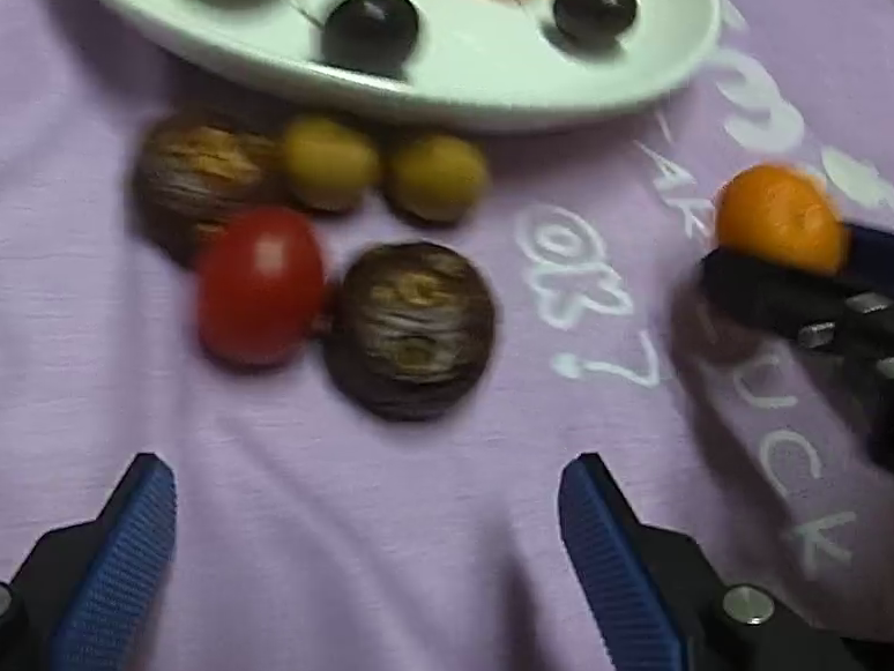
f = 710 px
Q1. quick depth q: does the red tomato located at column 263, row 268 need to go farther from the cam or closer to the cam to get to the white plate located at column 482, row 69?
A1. Farther.

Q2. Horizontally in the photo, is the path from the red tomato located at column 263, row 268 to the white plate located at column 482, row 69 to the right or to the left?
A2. Right.

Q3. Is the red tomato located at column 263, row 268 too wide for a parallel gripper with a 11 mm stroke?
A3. Yes.

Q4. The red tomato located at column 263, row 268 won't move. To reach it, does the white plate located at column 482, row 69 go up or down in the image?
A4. Down.

